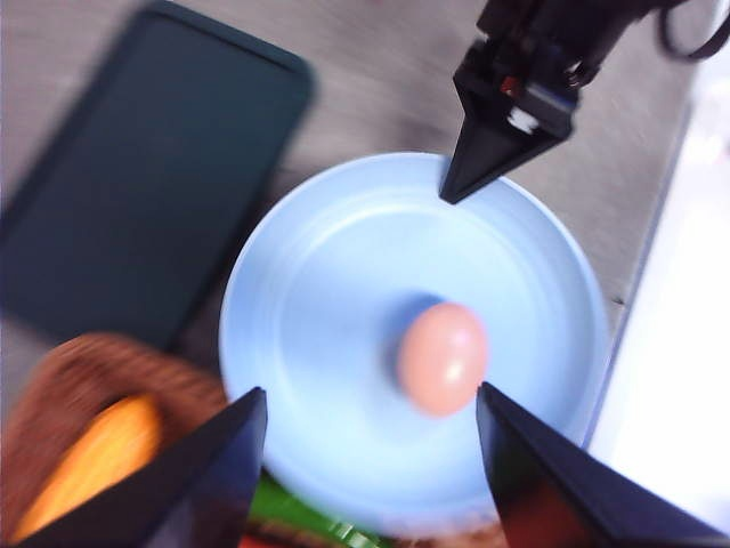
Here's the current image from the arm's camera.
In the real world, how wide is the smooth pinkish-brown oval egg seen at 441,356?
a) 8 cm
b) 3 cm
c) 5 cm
c
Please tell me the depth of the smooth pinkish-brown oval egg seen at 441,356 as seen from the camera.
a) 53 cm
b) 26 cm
b
